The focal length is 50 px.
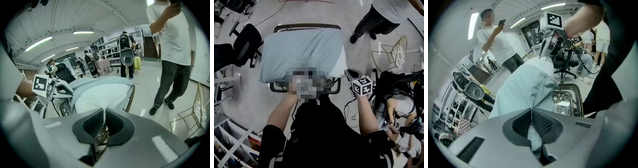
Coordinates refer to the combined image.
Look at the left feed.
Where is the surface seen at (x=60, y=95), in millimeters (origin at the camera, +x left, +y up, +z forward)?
(206, -55, 176)

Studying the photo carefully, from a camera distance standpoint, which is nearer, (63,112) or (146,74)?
(63,112)

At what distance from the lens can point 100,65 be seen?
2372 mm

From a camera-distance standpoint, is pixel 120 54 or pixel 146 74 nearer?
pixel 120 54

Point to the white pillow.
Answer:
[98,95]

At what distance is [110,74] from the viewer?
2.52 m

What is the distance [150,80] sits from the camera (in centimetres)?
132.7

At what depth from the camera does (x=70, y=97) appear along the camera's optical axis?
8.23 inches

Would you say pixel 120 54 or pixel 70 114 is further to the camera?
pixel 120 54

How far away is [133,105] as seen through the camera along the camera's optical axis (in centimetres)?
91.9

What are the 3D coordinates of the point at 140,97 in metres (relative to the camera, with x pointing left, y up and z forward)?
(-0.838, -0.323, 1.006)

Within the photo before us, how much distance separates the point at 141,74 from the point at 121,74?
3.278 feet

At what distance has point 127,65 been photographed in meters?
1.16

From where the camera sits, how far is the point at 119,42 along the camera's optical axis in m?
1.04

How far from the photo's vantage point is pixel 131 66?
1.38m

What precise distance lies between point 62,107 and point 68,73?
1080mm

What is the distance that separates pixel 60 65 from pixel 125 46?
68.86 inches

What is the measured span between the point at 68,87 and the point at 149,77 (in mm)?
2286
